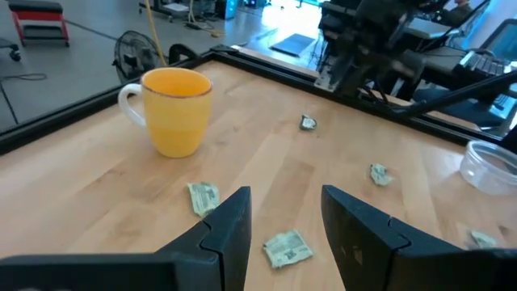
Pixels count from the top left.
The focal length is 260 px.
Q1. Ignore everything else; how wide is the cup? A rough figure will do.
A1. 4 in

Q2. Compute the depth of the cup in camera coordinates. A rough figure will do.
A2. 12 in

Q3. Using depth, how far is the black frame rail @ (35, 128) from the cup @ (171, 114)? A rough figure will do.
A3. 8 in

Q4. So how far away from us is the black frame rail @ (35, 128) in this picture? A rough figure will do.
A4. 13 in

